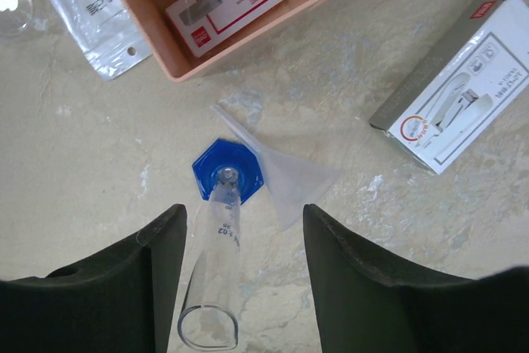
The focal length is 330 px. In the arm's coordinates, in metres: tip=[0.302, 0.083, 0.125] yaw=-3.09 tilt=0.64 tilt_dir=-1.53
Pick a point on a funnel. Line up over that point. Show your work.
Funnel: pixel (298, 179)
Going straight down, the gripper lands at: (245, 159)
Error right in the image ≈ 0.044 m
Error up in the image ≈ -0.017 m
Image right, in the arm's axes = (cos(yaw), sin(yaw)) = (cos(-3.09), sin(-3.09)) = (-0.999, -0.052)
Image up, in the arm's axes = (-sin(yaw), cos(yaw)) = (0.052, -0.999)
Move = error right × image right + error up × image up = 0.044 × (-0.999, -0.052) + (-0.017) × (0.052, -0.999) = (-0.045, 0.015) m
Goal = tip + move = (0.302, 0.083) + (-0.045, 0.015) = (0.257, 0.098) m
Length of the move = √((-0.045)² + 0.015²) = 0.047 m
Already lined up (within 0.02 m)? 0.047 ≥ 0.02, so no
